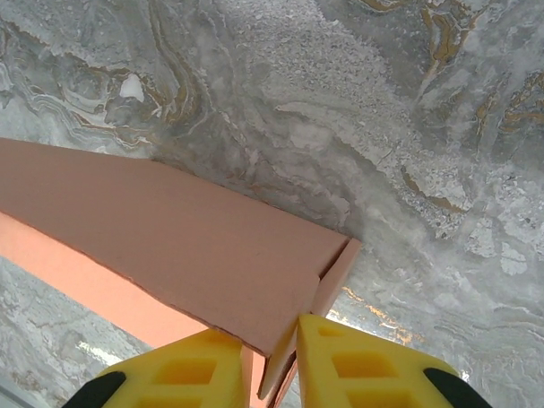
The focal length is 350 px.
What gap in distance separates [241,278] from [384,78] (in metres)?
0.145

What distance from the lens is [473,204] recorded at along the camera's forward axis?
18.2 centimetres

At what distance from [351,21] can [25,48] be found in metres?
0.257

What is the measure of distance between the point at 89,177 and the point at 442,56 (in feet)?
0.590

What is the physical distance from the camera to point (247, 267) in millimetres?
106

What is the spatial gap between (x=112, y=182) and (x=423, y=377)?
0.448 feet

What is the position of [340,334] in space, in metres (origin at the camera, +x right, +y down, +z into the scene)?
(0.015, 0.029, 0.078)

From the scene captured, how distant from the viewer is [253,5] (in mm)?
209

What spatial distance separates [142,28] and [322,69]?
130mm

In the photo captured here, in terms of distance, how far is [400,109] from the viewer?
188 millimetres

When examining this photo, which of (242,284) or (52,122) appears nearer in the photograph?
(242,284)

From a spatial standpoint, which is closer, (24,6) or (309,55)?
(309,55)

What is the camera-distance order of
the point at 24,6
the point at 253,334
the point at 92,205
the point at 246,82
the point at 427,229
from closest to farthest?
the point at 253,334 → the point at 92,205 → the point at 427,229 → the point at 246,82 → the point at 24,6

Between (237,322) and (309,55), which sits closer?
(237,322)

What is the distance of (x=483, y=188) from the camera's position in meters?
0.179

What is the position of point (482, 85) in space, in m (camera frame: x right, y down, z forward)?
(0.106, -0.059, 0.174)

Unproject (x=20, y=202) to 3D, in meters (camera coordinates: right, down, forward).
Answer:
(-0.081, -0.001, 0.111)

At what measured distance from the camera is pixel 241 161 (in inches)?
8.79

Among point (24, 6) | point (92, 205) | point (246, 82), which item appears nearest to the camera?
point (92, 205)

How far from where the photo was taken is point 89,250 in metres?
0.095

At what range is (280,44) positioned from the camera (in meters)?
0.206

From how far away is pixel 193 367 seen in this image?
0.235 ft

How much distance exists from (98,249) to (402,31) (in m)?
0.179
